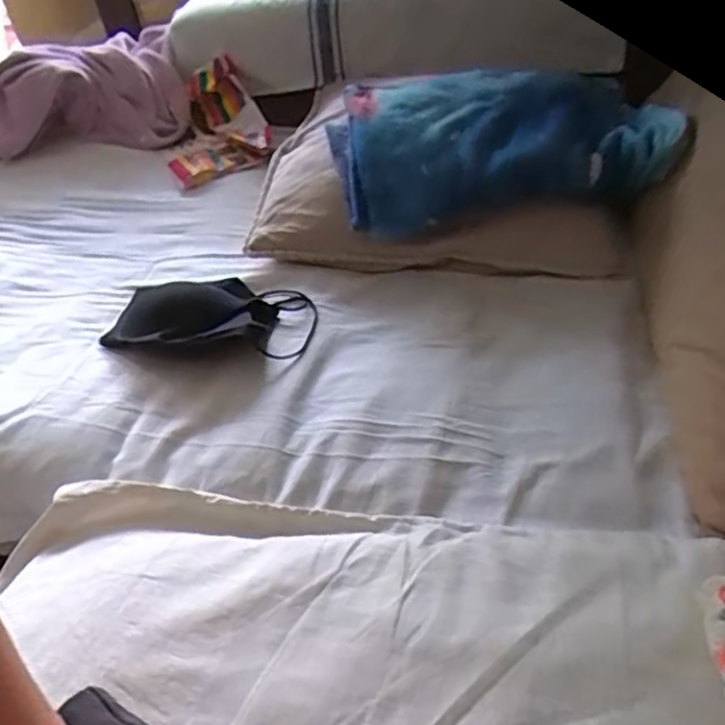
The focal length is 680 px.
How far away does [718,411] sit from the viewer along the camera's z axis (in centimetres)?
55.8

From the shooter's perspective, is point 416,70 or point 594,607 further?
point 416,70

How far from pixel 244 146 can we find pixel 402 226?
0.356m

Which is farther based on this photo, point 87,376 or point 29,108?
point 29,108

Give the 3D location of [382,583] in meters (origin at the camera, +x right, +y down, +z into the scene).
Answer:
(0.015, 0.166, 0.508)

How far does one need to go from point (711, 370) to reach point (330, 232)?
44.3cm

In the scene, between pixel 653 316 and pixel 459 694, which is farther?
pixel 653 316

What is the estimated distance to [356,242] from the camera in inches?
32.10

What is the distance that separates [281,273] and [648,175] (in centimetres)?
45.9

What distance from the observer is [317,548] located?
54.7 centimetres

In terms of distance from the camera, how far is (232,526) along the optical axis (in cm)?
59.0

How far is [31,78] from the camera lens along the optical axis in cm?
102.6

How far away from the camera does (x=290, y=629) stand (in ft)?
1.598

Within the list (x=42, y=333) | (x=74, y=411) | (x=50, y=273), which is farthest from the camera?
(x=50, y=273)

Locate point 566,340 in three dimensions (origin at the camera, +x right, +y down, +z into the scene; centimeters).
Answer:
(21.7, -2.3, 72.0)

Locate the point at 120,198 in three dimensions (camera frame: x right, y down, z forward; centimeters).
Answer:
(-36.0, -24.4, 100.9)

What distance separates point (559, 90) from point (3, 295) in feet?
2.537

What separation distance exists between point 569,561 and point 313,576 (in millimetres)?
192

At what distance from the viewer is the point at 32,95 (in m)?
1.033

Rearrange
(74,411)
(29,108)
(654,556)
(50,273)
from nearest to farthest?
1. (654,556)
2. (74,411)
3. (50,273)
4. (29,108)

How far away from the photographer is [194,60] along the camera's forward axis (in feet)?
3.477

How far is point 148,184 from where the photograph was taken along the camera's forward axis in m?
1.021

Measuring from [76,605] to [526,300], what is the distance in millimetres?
547
